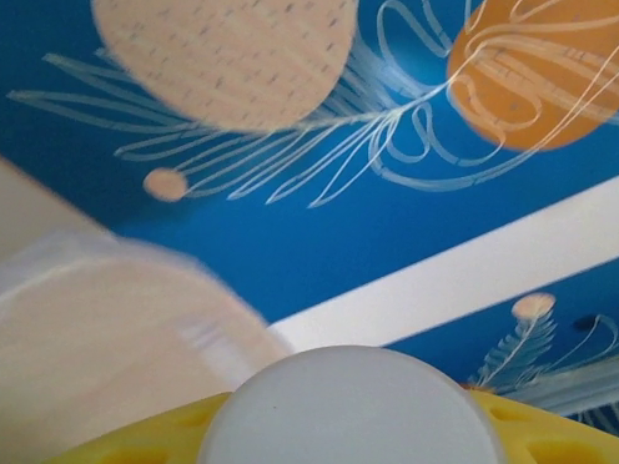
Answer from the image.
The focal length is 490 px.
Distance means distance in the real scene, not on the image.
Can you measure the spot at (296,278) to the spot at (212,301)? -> 23.4 cm
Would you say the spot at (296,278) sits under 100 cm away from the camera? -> yes
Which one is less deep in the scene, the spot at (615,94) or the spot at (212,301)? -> the spot at (212,301)
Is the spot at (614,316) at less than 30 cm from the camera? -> no
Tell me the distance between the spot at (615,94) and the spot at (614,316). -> 34.6 cm
